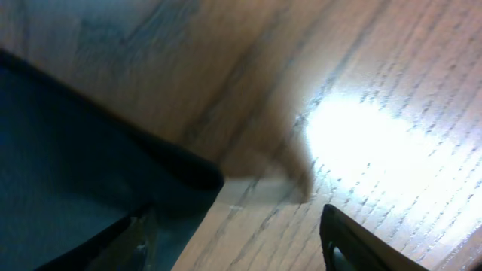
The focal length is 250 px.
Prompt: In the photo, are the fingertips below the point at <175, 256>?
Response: No.

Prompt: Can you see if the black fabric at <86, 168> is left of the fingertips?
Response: Yes.

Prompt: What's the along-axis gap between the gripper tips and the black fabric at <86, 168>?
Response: Approximately 1.1 cm.

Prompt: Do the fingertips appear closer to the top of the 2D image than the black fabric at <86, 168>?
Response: No.

